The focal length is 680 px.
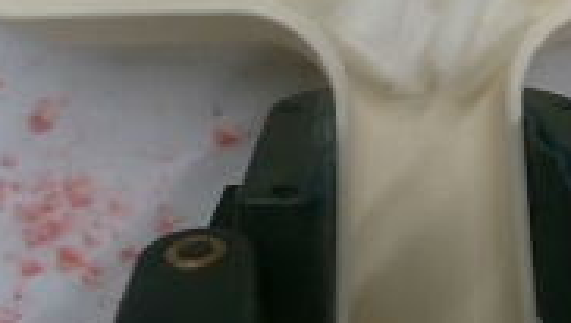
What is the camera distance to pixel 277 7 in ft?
0.31

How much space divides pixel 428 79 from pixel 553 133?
25 millimetres

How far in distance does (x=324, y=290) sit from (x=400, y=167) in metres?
0.03

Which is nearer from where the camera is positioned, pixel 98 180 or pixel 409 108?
pixel 409 108

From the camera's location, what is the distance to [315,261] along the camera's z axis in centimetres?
7.4

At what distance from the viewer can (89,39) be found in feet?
0.35

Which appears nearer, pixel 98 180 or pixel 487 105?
pixel 487 105

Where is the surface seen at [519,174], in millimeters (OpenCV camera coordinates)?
(32, 2, 89)

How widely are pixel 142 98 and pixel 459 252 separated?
2.47 inches

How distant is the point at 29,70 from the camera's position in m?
0.13

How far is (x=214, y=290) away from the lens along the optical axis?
0.07 metres

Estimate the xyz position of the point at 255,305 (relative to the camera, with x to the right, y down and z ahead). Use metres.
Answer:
(-0.003, 0.014, 0.064)

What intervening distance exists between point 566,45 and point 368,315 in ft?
0.18

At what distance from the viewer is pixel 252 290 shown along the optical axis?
0.213 feet

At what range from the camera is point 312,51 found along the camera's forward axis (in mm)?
97

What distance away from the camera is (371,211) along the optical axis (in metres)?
0.10

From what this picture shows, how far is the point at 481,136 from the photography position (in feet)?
0.33

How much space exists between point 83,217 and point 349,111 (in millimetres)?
56

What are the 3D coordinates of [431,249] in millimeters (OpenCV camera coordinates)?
(22, 13, 98)
